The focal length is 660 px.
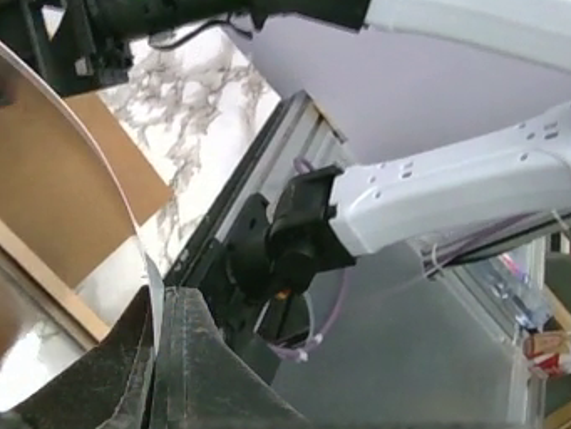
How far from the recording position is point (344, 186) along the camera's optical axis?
1.801 feet

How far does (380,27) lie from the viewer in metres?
0.406

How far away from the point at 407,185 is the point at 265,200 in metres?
0.247

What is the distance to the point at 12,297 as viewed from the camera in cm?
47.2

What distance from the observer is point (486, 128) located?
0.829m

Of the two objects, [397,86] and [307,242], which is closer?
[307,242]

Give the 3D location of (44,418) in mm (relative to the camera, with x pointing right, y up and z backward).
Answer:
(-28, -24, -73)

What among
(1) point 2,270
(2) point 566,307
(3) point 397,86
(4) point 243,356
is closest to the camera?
(1) point 2,270

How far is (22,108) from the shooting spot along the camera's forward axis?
539 mm

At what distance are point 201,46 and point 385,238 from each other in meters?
0.355

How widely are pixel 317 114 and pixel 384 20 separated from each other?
474mm

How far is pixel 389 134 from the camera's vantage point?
2.867 feet

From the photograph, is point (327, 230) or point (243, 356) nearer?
point (327, 230)

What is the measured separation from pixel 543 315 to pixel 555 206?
25.90 inches

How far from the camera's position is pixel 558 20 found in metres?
0.387

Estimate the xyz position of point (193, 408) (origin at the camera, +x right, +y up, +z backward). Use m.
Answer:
(-0.011, -0.024, -0.080)

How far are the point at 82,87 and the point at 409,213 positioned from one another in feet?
0.851

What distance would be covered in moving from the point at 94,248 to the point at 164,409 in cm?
48.6

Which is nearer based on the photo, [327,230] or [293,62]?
[327,230]

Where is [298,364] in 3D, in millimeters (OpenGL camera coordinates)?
(12, -152, -672)

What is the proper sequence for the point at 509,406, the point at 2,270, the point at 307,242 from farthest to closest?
the point at 509,406 > the point at 307,242 > the point at 2,270

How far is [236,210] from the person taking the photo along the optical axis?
27.34 inches

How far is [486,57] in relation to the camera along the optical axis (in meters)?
0.770
